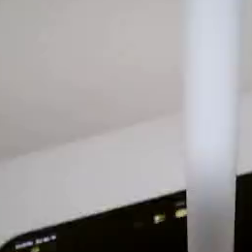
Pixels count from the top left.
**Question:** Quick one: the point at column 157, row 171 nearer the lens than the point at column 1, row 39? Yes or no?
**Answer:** yes

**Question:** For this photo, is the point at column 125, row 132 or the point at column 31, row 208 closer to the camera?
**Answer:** the point at column 31, row 208

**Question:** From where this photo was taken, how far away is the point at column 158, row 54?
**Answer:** 0.232 m

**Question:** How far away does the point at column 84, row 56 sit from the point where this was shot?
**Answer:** 0.236 m

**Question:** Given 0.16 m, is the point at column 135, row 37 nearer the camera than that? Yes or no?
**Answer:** no

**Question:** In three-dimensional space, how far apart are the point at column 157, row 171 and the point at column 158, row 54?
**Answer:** 0.086 m

